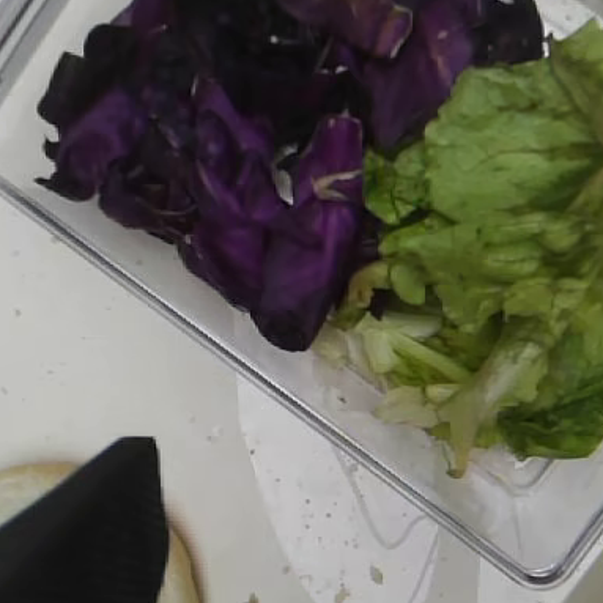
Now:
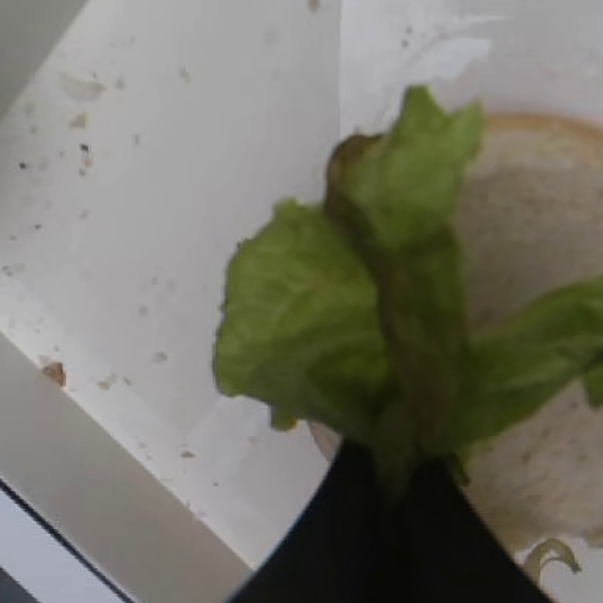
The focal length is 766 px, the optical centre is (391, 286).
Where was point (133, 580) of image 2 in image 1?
out of view
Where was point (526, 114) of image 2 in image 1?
[36, 463]
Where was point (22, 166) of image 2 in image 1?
out of view
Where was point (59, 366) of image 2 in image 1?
out of view
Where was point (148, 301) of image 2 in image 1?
out of view
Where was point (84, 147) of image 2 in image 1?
out of view
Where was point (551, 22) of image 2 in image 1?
[40, 410]
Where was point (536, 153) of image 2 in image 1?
[21, 489]
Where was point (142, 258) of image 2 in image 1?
out of view
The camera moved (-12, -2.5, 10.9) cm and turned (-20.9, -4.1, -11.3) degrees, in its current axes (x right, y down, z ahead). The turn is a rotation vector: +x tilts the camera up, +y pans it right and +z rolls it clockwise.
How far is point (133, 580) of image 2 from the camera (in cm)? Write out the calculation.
In image 1: out of view, so can't triangulate
Estimated depth ≈ 18.4 cm
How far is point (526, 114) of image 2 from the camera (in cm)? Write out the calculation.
In image 1: (36, 463)
Lens distortion: small
Corrected for the turn = (36, 463) rotated by (20.9, 4.1, 11.3) degrees = (101, 115)
Shift in x = 101 − 526 = -425 px
Pixels from centre = 101 − 391 = -290 px
Depth = (focal length × move right − pixels from centre × move ahead) / shift = (766 × (-12) − (-290) × 10.9) / (-425) = (-9192 − (-3161)) / (-425) = -6031 / (-425) = 14.2 cm
